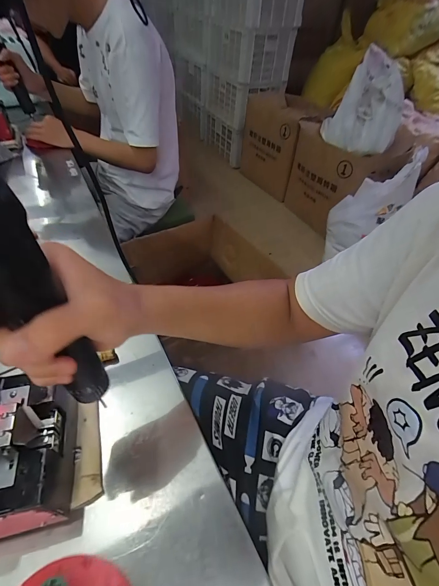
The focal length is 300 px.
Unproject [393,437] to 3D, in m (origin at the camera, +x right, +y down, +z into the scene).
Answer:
(0.150, 0.124, 0.260)

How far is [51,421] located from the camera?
294 mm

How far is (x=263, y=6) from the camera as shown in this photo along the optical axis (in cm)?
195.3

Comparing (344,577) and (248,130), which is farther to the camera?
(248,130)

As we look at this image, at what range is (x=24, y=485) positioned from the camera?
0.245 meters

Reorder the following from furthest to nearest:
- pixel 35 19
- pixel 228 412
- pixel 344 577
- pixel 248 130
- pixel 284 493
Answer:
pixel 248 130 → pixel 35 19 → pixel 228 412 → pixel 284 493 → pixel 344 577

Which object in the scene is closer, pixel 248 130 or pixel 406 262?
pixel 406 262

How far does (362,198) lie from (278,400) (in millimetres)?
1111

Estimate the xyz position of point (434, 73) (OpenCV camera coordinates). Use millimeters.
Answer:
(1356, -1388, 1907)

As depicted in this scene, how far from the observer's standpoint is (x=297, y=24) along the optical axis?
198.2 cm

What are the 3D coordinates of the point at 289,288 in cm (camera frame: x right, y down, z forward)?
(9.3, -0.5, 39.9)

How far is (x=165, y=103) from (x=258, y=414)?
1.018 metres

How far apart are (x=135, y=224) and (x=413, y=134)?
6.063ft

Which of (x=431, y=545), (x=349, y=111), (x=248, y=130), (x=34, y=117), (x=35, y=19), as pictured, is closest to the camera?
(x=431, y=545)

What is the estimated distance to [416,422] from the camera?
0.233 metres

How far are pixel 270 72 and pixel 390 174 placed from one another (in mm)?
1180

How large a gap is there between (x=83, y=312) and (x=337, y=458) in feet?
1.080

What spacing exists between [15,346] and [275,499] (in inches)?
15.13

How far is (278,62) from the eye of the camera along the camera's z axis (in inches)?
82.36

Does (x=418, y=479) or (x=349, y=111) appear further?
(x=349, y=111)

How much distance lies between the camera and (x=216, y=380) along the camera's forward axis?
0.589 m

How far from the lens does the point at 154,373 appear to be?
2.168 ft

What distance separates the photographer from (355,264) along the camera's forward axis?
1.014ft
